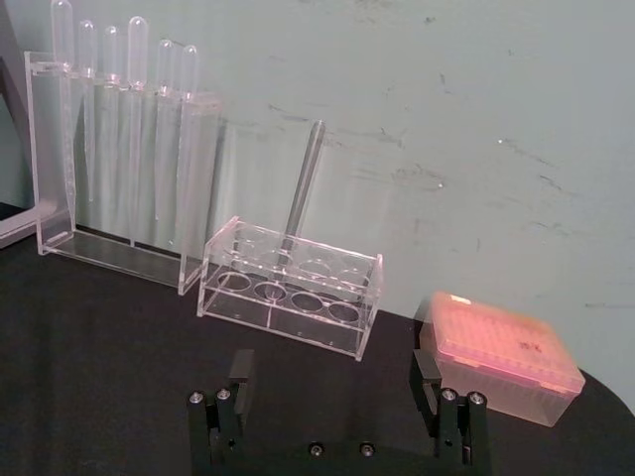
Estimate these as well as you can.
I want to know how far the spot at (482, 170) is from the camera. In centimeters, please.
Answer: 35.7 cm from the camera.
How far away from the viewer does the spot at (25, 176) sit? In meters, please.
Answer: The camera is 0.448 m from the spot at (25, 176).
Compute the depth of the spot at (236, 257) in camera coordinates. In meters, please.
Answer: The camera is 0.404 m from the spot at (236, 257).
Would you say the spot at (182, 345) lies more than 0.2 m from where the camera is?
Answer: yes
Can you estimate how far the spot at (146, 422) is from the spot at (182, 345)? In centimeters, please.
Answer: That's roughly 7.5 cm.
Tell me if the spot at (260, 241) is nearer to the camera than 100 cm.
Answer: yes
